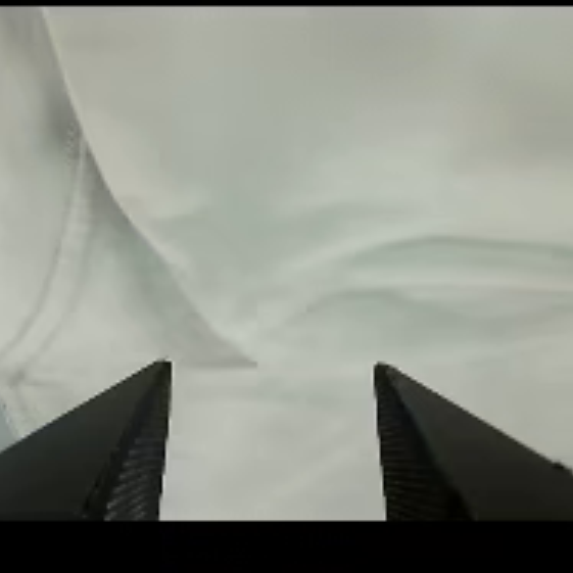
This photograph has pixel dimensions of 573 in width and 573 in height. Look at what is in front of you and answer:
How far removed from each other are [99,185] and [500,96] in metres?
0.11

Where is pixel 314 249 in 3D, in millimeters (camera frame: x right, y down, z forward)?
(8, -11, 224)

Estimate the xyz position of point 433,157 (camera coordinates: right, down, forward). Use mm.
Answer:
(41, -36, 207)

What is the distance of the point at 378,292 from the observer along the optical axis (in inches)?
9.31

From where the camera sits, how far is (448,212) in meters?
0.22

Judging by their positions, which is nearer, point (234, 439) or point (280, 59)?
point (280, 59)

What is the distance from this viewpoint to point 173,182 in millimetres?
209

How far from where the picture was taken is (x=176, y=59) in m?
0.19

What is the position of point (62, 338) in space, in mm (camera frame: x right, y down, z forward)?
(-74, 17, 242)

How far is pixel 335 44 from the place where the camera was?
188 millimetres

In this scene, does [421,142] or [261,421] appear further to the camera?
[261,421]

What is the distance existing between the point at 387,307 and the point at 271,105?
80 mm

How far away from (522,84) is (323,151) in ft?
0.18

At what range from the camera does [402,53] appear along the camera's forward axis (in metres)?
0.19

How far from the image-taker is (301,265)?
0.746ft

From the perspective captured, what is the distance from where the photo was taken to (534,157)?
0.687ft

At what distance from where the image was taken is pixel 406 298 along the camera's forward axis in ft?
0.78

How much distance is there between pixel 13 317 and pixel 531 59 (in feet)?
0.57

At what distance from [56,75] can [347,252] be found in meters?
0.10

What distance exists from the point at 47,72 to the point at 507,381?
18.5 centimetres

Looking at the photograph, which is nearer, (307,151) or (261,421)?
(307,151)
